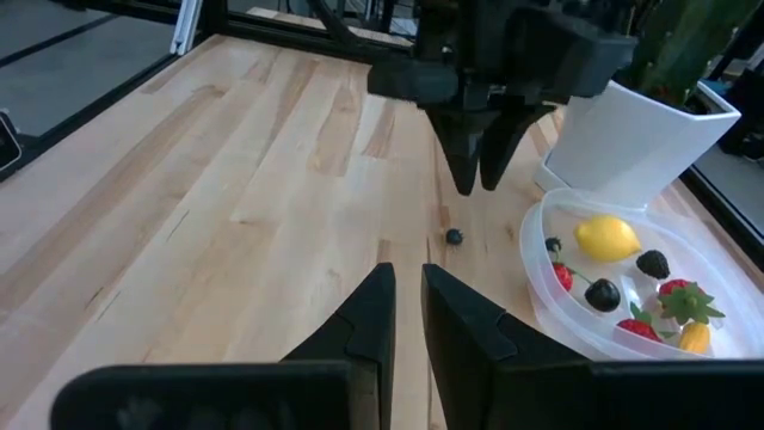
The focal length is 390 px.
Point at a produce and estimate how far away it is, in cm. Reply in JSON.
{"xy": [605, 237], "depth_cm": 35.3}
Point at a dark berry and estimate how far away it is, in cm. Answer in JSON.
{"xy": [603, 294], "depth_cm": 31.2}
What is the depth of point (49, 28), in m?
2.543
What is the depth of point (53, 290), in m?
0.257
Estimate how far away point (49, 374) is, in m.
0.220
